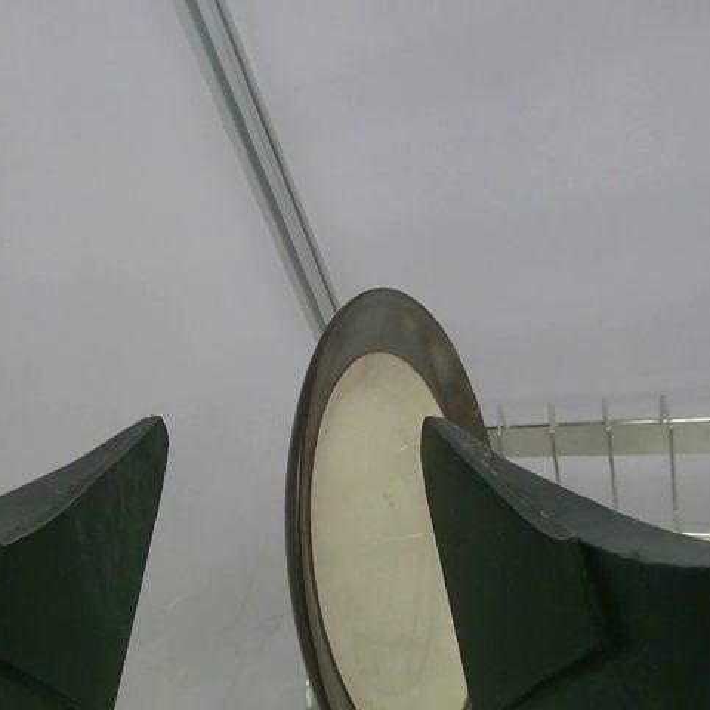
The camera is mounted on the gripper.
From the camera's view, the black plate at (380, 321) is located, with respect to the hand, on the right.
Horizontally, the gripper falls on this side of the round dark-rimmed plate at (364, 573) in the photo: left
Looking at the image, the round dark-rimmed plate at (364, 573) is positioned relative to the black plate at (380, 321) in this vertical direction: down.
